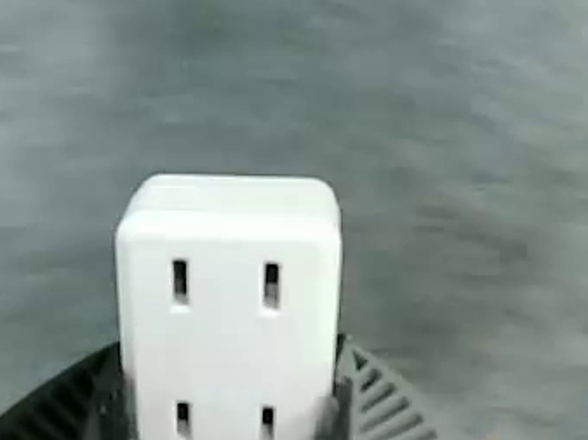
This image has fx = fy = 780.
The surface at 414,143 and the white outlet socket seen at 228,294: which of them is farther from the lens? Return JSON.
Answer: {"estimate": "surface at 414,143"}
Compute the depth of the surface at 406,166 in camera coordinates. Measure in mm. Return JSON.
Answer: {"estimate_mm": 134}
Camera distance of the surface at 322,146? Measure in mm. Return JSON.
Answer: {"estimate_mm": 134}
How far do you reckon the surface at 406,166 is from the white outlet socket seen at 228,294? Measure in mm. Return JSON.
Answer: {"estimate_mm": 43}
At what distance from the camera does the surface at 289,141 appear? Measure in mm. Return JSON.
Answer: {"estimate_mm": 134}
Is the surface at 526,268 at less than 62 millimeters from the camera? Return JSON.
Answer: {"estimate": false}
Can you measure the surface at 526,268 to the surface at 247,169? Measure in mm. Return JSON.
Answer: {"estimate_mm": 50}
